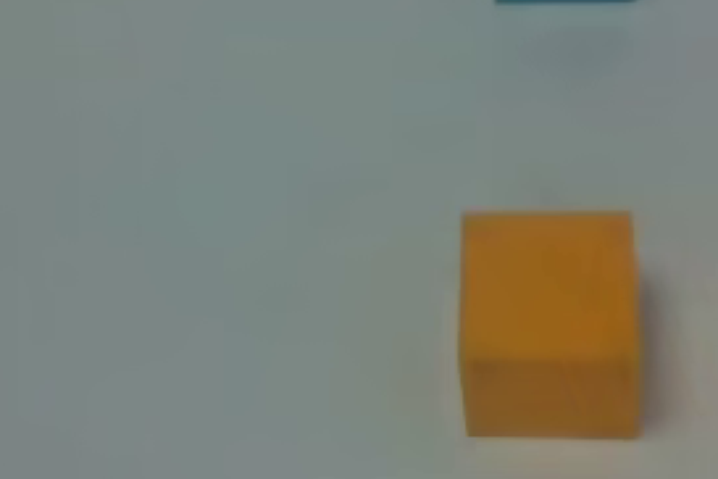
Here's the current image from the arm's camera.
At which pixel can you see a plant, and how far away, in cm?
no plant visible
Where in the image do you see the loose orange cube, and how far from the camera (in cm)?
(x=553, y=325), 35.9 cm
